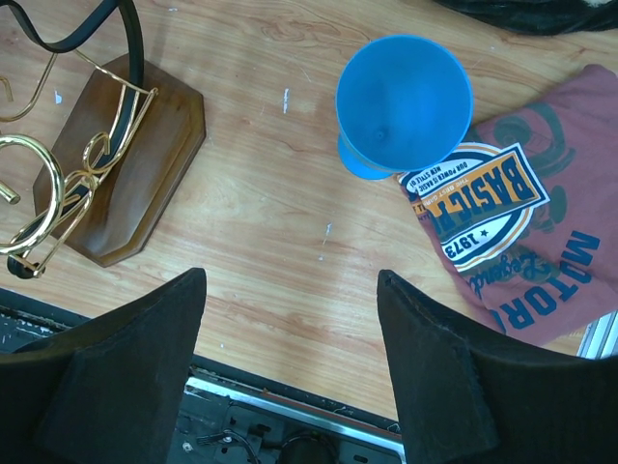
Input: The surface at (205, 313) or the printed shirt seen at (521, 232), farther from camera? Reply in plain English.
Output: Ranking the surface at (205, 313) and the printed shirt seen at (521, 232) by depth, the farther comes out as the surface at (205, 313).
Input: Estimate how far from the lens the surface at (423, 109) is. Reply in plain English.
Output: In camera coordinates, the surface at (423, 109) has a depth of 29.0 cm.
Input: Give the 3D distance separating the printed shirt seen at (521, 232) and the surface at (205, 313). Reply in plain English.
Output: The surface at (205, 313) lies at a distance from the printed shirt seen at (521, 232) of about 33.7 cm.
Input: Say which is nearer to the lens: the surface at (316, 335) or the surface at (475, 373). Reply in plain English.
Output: When the surface at (316, 335) and the surface at (475, 373) are compared by distance to the camera, the closer is the surface at (475, 373).
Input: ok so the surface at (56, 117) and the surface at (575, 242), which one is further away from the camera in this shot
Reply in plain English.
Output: Between the surface at (56, 117) and the surface at (575, 242), the one lying at greater depth is the surface at (56, 117).
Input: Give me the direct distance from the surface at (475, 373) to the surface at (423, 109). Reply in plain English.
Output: The distance from the surface at (475, 373) to the surface at (423, 109) is 26.1 cm.
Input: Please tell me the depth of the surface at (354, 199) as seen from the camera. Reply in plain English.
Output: The camera is separated from the surface at (354, 199) by 40.0 cm.
